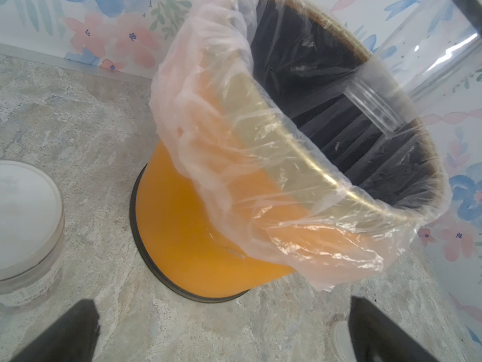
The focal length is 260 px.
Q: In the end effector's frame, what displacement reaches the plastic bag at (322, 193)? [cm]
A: Right by 5.3 centimetres, up by 0.9 centimetres and forward by 5.7 centimetres.
